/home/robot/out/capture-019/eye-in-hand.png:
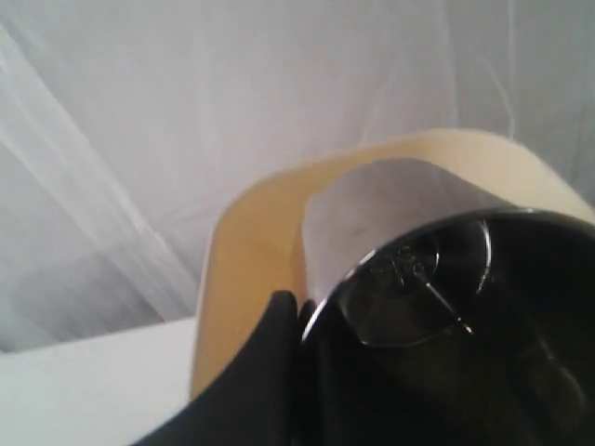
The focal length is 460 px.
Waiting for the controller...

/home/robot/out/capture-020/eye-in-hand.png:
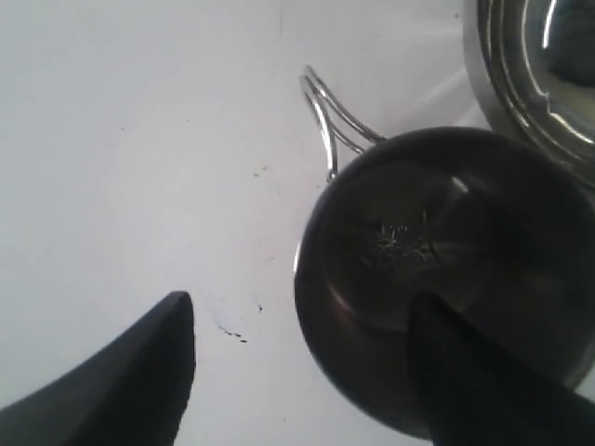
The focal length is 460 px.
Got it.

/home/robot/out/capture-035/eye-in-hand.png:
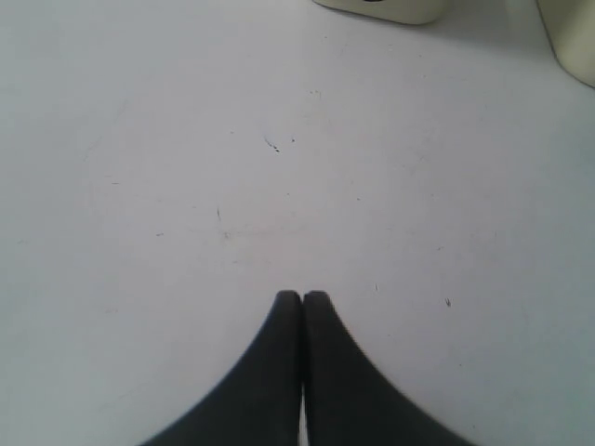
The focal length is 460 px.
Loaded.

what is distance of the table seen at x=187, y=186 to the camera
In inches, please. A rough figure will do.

11 inches

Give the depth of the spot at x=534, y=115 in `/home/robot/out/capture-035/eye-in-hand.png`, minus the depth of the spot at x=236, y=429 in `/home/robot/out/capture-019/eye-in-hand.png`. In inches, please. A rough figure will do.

13 inches

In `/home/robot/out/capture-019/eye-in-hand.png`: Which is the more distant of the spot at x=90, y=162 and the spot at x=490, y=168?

The spot at x=90, y=162

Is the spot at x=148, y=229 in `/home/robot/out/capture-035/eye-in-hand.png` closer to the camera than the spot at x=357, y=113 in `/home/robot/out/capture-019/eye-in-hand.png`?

Yes

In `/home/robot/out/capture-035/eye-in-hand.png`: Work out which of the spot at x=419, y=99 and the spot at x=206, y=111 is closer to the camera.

The spot at x=206, y=111

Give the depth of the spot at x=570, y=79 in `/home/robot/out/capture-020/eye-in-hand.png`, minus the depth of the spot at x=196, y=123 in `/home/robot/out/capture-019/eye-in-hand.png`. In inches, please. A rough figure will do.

-6 inches

